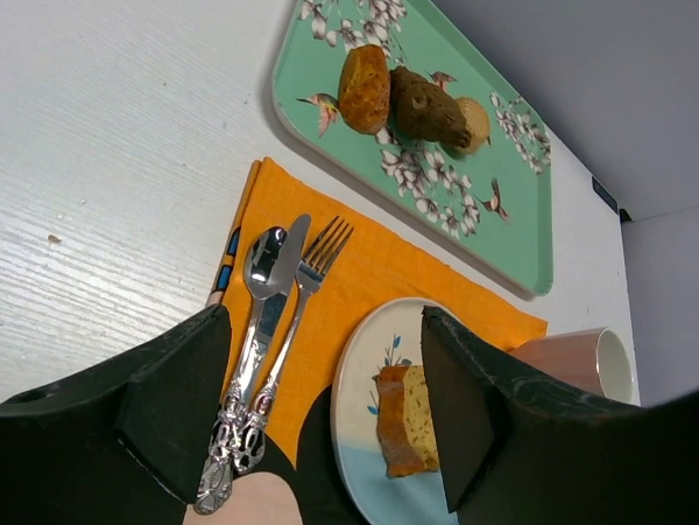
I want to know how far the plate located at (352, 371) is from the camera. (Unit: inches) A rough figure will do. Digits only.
14

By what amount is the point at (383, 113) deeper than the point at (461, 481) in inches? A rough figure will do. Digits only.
14

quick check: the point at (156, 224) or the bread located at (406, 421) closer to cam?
point at (156, 224)

